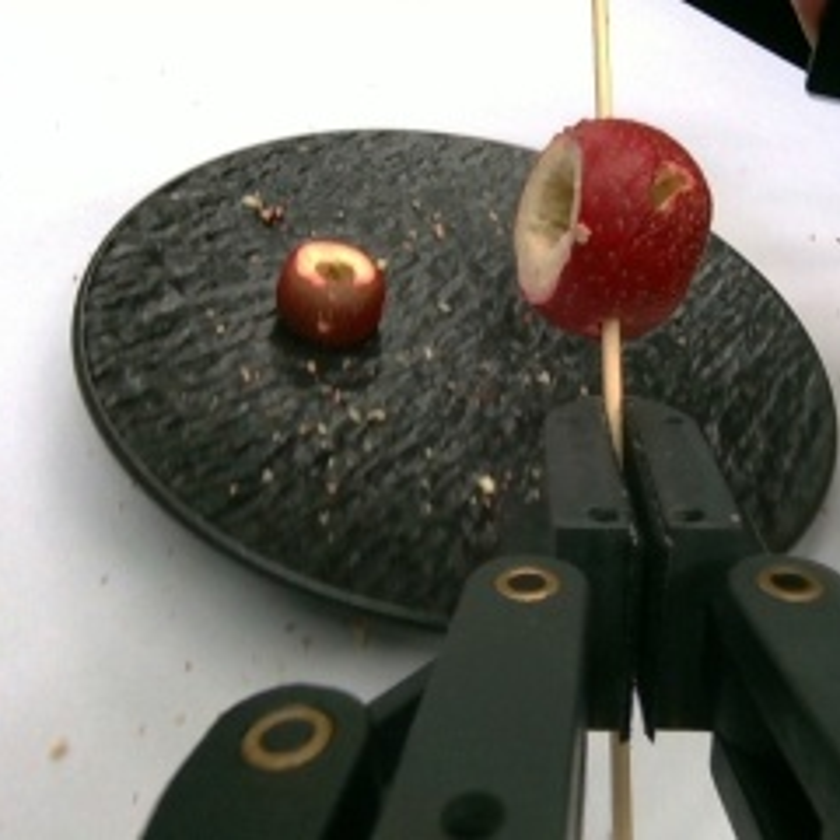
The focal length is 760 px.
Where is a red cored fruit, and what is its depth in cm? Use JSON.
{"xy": [614, 201], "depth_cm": 8.4}
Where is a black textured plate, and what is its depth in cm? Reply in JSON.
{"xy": [341, 463], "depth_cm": 18.0}
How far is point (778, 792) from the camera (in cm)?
6.8
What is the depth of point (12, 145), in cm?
26.1
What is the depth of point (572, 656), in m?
0.06
